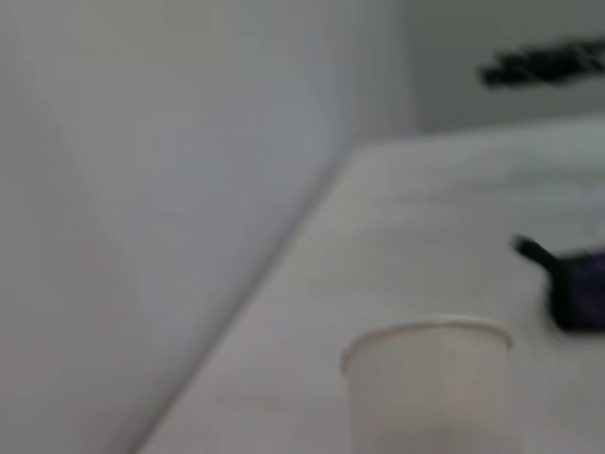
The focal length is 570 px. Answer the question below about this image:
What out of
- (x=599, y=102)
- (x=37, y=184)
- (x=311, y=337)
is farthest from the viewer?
(x=599, y=102)

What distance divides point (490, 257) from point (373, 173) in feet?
0.937

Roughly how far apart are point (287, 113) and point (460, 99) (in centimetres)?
52.5

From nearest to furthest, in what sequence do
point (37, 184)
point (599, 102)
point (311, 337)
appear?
point (37, 184), point (311, 337), point (599, 102)

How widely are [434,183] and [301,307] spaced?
26.9 centimetres

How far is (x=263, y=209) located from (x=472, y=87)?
618 millimetres

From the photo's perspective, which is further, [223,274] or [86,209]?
[223,274]

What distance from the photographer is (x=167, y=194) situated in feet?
1.721

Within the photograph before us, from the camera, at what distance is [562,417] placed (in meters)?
0.392

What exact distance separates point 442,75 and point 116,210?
80.7 centimetres

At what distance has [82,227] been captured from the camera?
444 mm

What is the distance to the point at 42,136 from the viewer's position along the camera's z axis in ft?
1.358

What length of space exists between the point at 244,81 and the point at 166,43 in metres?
0.121

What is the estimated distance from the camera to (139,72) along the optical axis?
496 millimetres

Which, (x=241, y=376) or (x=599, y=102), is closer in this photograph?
(x=241, y=376)

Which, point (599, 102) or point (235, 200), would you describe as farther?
point (599, 102)

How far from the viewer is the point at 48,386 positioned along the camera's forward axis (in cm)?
41.8

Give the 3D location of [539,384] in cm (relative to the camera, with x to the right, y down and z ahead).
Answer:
(17.6, 11.3, 42.2)

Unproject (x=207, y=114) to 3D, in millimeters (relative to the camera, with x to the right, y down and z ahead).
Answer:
(-88, -114, 574)

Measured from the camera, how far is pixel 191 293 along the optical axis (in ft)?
1.811

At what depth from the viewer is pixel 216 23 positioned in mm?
589

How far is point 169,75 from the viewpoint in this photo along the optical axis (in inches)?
20.79

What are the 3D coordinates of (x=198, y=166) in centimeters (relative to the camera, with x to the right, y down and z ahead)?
(-9.5, -6.1, 56.1)
